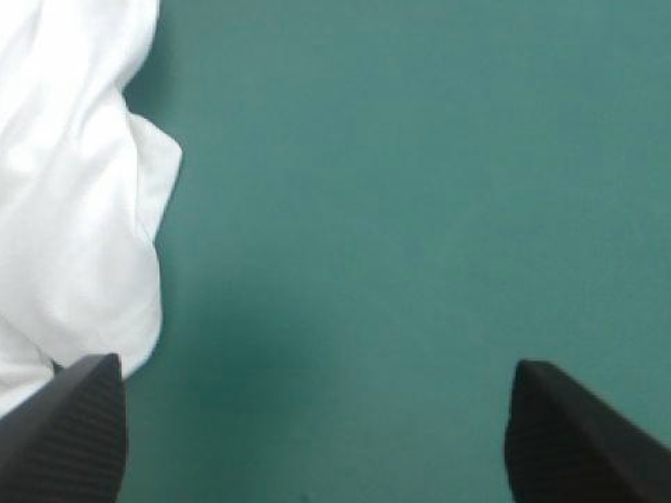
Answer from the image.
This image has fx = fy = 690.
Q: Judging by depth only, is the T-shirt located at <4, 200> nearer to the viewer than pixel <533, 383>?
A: No.
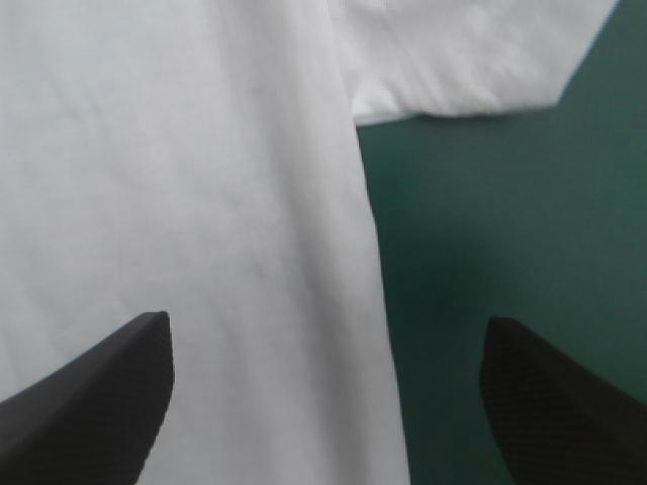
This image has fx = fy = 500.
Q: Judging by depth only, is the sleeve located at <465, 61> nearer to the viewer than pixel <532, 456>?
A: No.
